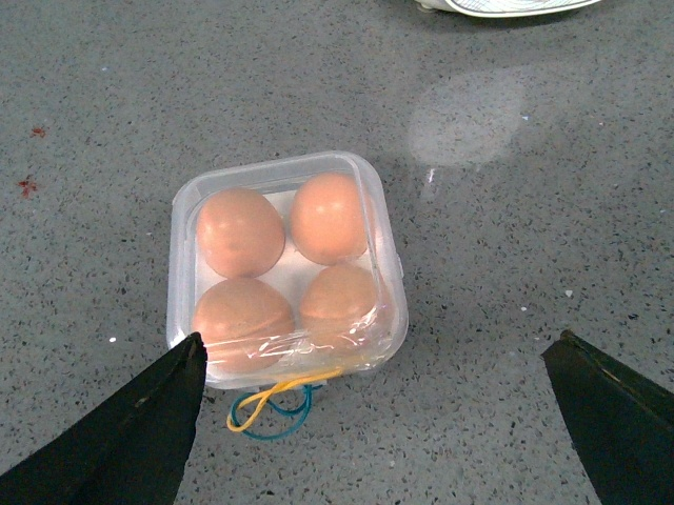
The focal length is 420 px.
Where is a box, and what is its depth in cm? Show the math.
Pixel: (293, 355)
Endpoints: (168, 288), (396, 253)
Apparent size = sqrt((396 - 168)**2 + (288 - 253)**2) = 231 px
Real size ~ 9.8 cm
Distance = focal length * real size / apparent size = 420 * 9.8 / 231 = 17.8 cm
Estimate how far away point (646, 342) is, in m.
0.214
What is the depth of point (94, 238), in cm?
25.7
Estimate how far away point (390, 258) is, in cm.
18.1
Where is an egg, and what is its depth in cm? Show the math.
Pixel: (239, 226)
Endpoints: (196, 233), (284, 233)
Apparent size = 284 - 196 = 88 px
Real size ~ 4.0 cm
Distance = focal length * real size / apparent size = 420 * 4.0 / 88 = 19.1 cm
